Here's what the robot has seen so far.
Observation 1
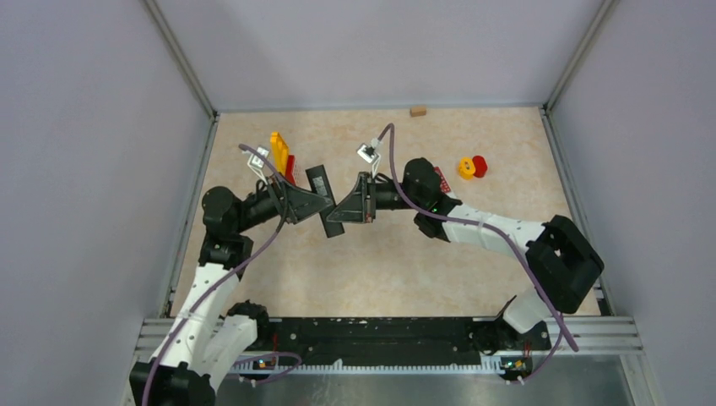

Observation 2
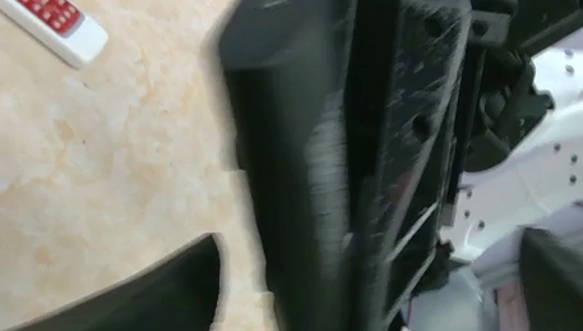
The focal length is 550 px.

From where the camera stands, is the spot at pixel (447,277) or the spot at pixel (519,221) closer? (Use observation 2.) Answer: The spot at pixel (519,221)
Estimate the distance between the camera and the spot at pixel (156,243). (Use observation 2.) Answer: 493 mm
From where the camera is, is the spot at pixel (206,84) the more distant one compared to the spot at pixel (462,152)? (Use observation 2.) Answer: Yes
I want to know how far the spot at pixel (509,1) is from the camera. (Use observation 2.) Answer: 228 mm
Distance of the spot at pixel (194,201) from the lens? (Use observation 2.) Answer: 550 mm
